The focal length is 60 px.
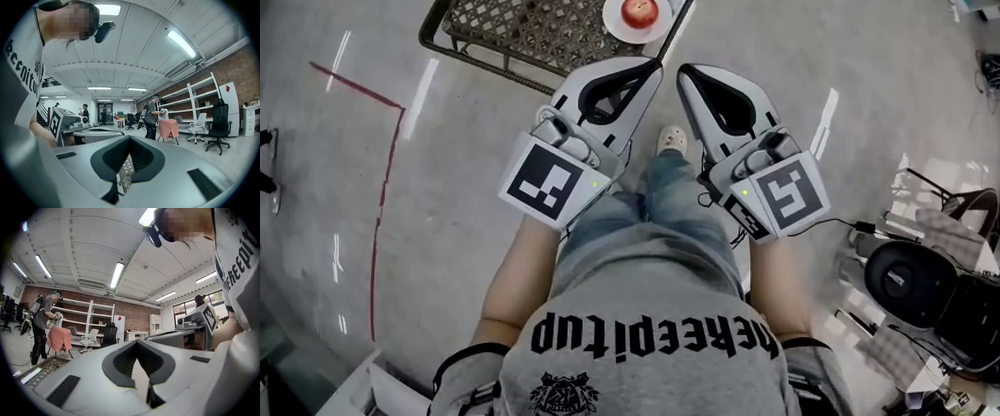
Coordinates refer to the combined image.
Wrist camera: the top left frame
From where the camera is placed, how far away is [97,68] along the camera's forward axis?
173.0cm

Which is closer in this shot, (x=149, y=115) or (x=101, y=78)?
(x=149, y=115)

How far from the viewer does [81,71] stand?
1888 mm

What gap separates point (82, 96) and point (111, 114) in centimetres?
283.3

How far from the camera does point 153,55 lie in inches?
63.71

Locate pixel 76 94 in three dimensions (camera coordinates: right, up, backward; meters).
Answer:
(-3.792, 0.643, -3.440)

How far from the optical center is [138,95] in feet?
18.238

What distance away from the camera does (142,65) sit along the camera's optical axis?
208.9 cm

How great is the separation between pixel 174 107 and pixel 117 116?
333.8cm

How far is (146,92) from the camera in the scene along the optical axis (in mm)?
4803

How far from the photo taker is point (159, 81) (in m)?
3.203

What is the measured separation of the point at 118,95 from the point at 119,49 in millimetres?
3983

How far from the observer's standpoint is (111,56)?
61.76 inches

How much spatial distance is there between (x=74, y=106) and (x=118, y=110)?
3458mm

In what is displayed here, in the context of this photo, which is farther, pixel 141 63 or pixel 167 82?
pixel 167 82

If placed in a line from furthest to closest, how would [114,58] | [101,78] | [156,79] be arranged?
[156,79] → [101,78] → [114,58]

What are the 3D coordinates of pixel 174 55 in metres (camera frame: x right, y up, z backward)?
(1.479, 1.612, -1.496)
